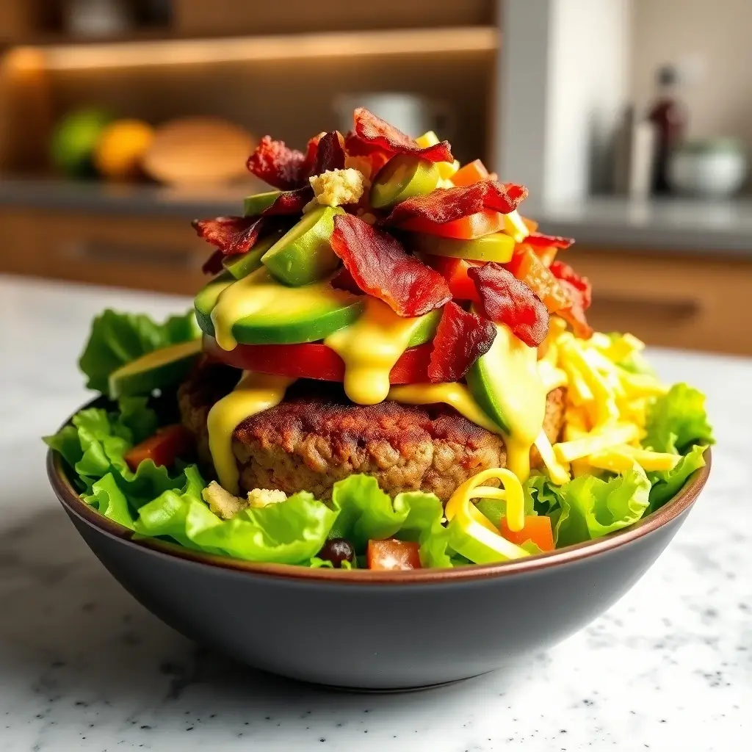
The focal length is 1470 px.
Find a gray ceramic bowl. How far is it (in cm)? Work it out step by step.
Position in the image: (377, 605)
Edge pixels: (97, 556), (620, 596)
Size in pixels = sqrt((620 - 97)**2 + (596 - 556)**2) = 525 px
Physical size ~ 13.0 cm
Depth = focal length * physical size / size in pixels = 1470 * 13.0 / 525 = 36.4 cm
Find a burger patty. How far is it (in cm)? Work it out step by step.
Position in the image: (349, 439)
Edge pixels: (184, 424), (539, 457)
Size in pixels = sqrt((539 - 184)**2 + (457 - 424)**2) = 357 px
Physical size ~ 10.0 cm
Depth = focal length * physical size / size in pixels = 1470 * 10.0 / 357 = 41.2 cm
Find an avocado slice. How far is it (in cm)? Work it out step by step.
Position in the image: (275, 311)
Edge pixels: (197, 311), (361, 310)
Size in pixels = sqrt((361 - 197)**2 + (311 - 310)**2) = 164 px
Physical size ~ 4.6 cm
Depth = focal length * physical size / size in pixels = 1470 * 4.6 / 164 = 41.2 cm
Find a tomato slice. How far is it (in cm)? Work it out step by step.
Position in the image: (314, 361)
Edge pixels: (204, 349), (427, 368)
Size in pixels = sqrt((427 - 204)**2 + (368 - 349)**2) = 224 px
Physical size ~ 6.3 cm
Depth = focal length * physical size / size in pixels = 1470 * 6.3 / 224 = 41.3 cm
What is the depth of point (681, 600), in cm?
44.8
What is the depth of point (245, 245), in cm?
43.2
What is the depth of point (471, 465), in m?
0.41
